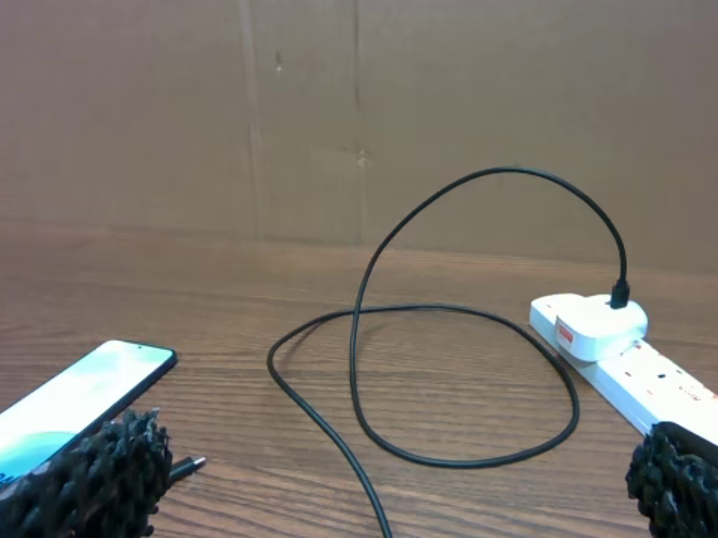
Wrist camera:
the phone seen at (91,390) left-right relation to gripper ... left
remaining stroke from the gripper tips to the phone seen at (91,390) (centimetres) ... 22.4
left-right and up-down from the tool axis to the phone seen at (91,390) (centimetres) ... left: 24.8; down: 17.0
